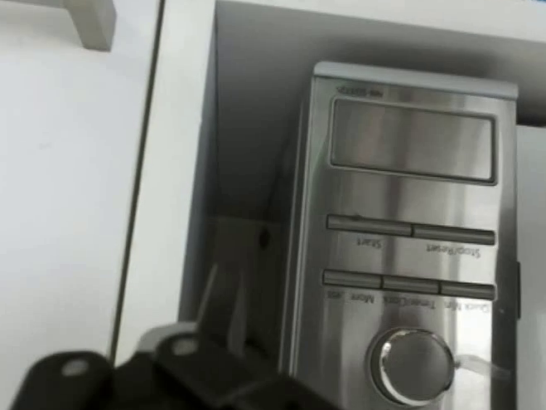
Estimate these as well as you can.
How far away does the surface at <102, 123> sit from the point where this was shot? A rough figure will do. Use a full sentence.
The camera is separated from the surface at <102, 123> by 23 cm.

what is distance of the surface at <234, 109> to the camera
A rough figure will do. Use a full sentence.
From where the picture was taken, the surface at <234, 109> is about 34 cm away.

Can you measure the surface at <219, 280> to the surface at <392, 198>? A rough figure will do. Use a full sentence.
Going straight from the surface at <219, 280> to the surface at <392, 198> covers 11 cm.

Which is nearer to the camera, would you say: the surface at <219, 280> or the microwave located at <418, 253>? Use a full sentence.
Out of the surface at <219, 280> and the microwave located at <418, 253>, closest to the camera is the surface at <219, 280>.

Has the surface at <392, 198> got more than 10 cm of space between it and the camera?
Yes

